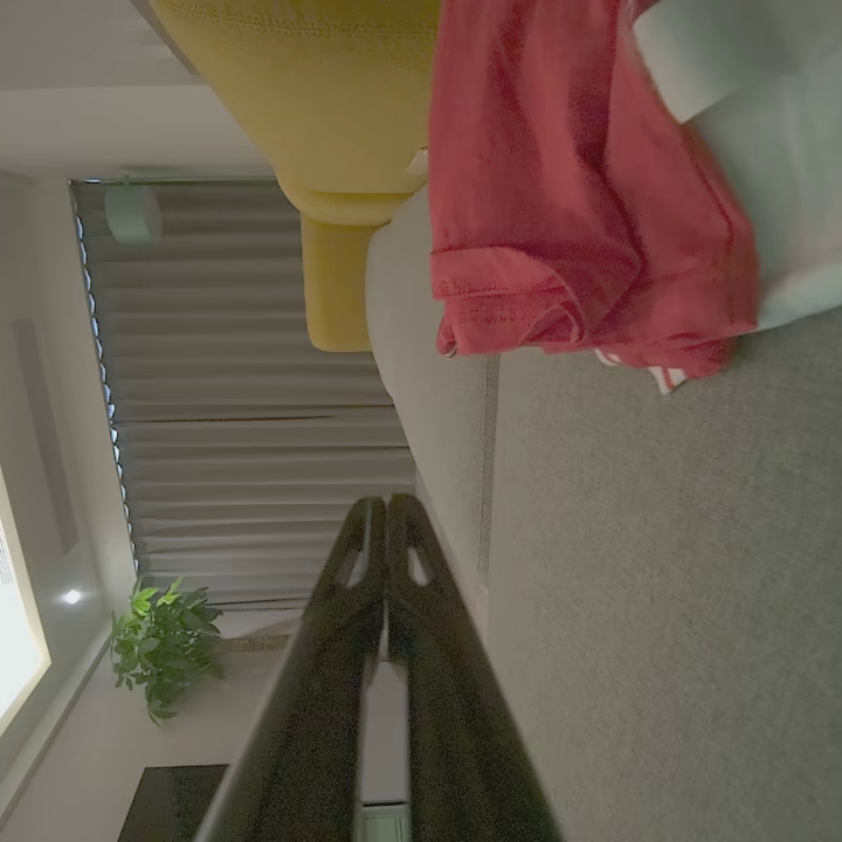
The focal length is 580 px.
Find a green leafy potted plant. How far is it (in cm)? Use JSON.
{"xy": [164, 629], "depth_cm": 353.3}
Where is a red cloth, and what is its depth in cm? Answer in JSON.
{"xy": [591, 226], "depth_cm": 16.5}
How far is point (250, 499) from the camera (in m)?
4.20
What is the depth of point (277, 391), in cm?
394.0
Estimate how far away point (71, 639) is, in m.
3.94
